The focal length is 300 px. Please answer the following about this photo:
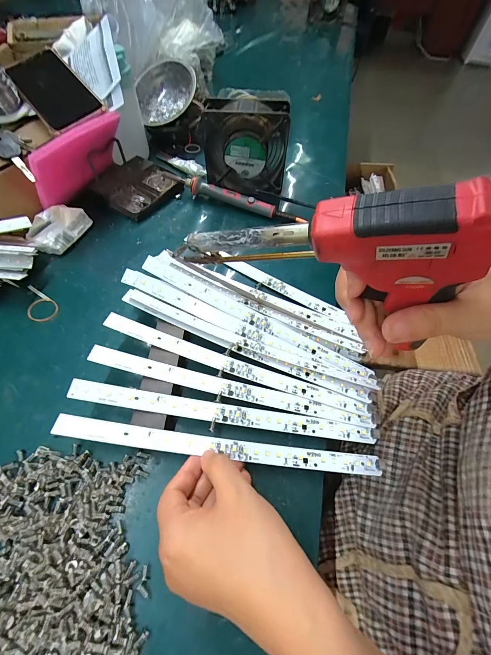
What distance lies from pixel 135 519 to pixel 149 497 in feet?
0.058

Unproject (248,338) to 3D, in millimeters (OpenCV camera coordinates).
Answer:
(3, 12, 327)

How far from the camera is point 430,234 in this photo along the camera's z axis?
13.8 cm

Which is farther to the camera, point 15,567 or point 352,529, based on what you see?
point 352,529

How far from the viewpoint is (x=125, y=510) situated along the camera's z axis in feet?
0.816

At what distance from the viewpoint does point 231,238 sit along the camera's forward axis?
0.188m

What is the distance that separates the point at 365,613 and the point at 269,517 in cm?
20.6

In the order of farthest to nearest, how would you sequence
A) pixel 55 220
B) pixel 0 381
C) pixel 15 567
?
pixel 55 220, pixel 0 381, pixel 15 567

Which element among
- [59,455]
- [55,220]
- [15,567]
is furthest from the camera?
[55,220]

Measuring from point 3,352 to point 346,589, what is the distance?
0.439 meters

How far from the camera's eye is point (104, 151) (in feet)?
1.440

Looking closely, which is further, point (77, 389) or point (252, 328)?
point (252, 328)

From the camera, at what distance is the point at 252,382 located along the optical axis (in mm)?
300

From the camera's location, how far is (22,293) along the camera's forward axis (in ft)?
1.221

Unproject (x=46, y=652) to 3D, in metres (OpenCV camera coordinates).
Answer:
(-0.132, 0.215, 0.196)

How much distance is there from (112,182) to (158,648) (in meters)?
0.541

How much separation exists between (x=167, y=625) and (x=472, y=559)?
0.704ft

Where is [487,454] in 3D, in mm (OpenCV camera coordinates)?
(164, 86, 201)

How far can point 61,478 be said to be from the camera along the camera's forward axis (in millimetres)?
254

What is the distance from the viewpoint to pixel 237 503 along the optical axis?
0.197 meters

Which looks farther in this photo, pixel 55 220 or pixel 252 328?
pixel 55 220

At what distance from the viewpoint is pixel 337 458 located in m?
0.267

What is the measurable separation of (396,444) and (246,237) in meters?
0.265
